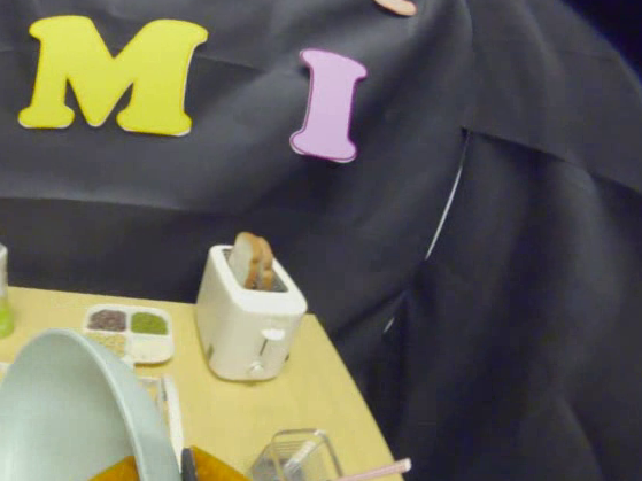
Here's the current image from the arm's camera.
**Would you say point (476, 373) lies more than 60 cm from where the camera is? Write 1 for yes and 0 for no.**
1

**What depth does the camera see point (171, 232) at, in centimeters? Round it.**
77 cm.

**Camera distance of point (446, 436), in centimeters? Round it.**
81 cm.

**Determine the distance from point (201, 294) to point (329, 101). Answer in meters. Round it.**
0.58 m.

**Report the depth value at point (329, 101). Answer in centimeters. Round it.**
82 cm.

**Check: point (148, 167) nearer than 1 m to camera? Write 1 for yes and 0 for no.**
1

